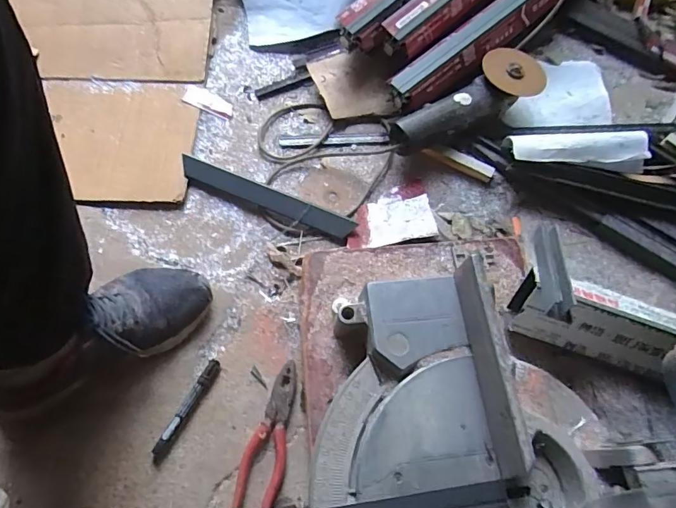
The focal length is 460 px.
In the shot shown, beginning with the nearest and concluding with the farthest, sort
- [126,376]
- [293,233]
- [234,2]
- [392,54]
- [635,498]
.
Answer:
[635,498], [126,376], [293,233], [392,54], [234,2]

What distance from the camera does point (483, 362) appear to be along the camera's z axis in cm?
48.8

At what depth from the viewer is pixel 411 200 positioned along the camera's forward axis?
0.705m

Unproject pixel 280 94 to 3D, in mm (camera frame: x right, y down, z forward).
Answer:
(-98, -273, 792)

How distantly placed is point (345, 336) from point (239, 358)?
145 millimetres

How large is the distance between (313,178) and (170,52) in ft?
1.137

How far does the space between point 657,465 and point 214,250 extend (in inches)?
22.61

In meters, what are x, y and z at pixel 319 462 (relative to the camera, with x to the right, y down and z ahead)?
(-0.019, 0.220, 0.487)

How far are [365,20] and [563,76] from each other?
1.244 feet

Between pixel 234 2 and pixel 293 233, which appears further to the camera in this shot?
pixel 234 2

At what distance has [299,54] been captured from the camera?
2.697 ft

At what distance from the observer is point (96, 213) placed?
68.6 centimetres

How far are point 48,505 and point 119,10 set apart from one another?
781mm

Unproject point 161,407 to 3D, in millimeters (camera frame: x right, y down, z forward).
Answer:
(-225, 195, 587)

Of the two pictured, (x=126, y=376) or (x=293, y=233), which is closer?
(x=126, y=376)

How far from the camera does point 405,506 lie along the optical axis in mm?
419

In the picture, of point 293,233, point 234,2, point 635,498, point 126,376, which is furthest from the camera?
point 234,2

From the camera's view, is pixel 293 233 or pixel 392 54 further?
pixel 392 54

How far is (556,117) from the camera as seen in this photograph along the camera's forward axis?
2.560 feet

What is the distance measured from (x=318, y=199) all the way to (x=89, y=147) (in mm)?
380

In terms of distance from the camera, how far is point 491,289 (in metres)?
0.488

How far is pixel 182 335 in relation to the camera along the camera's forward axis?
0.610 m

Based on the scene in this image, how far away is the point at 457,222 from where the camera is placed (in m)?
0.693
